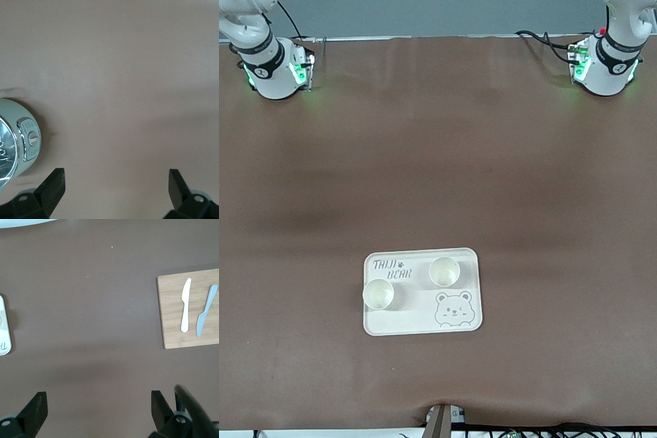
the silver rice cooker at [3, 142] left-right offset = Left: 320 millimetres.
